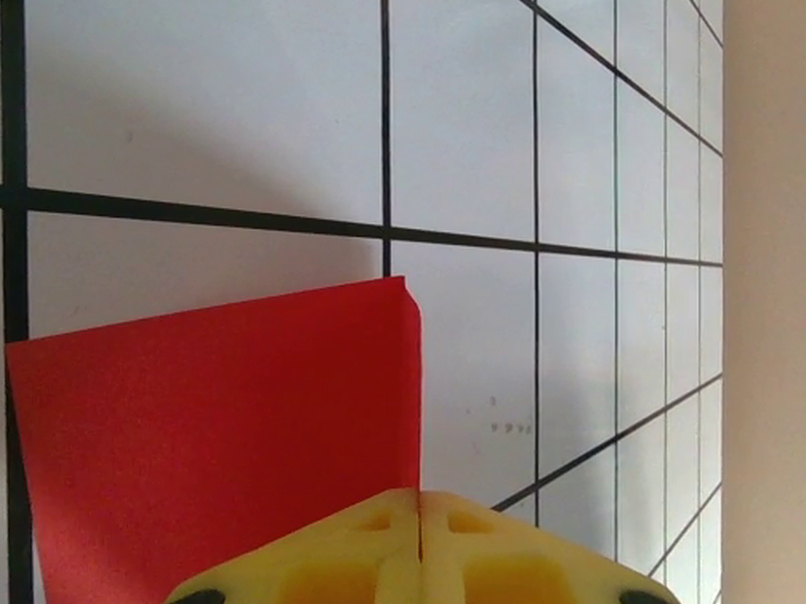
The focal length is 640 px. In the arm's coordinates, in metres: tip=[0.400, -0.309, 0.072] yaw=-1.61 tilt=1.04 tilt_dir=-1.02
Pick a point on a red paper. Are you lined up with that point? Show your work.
Red paper: at (193, 434)
Where the gripper would land, going straight down: (180, 470)
Gap right in the image ≈ 0.003 m
Gap up in the image ≈ 0.006 m
Image right, in the arm's axes = (cos(yaw), sin(yaw)) = (cos(-1.61), sin(-1.61)) = (-0.039, -0.999)
Image up, in the arm's axes = (-sin(yaw), cos(yaw)) = (0.999, -0.039)
Move = gap right × image right + gap up × image up = 0.003 × (-0.039, -0.999) + 0.006 × (0.999, -0.039) = (0.006, -0.003) m
Goal = tip + move = (0.400, -0.309) + (0.006, -0.003) = (0.406, -0.312) m
Distance to move = √(0.006² + (-0.003)²) = 0.007 m
Lined up (within 0.02 m)? 0.007 < 0.02, so yes
